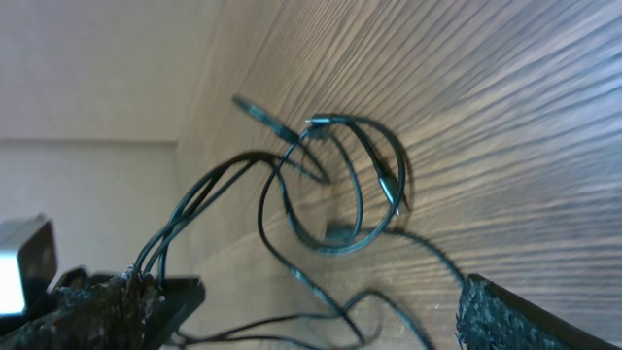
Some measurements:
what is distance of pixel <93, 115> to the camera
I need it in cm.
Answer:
74.6
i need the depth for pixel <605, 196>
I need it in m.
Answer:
0.133
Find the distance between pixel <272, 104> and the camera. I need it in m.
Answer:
0.392
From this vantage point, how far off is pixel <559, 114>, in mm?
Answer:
145
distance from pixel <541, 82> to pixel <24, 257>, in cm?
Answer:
28.6
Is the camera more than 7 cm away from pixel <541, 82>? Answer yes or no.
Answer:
yes
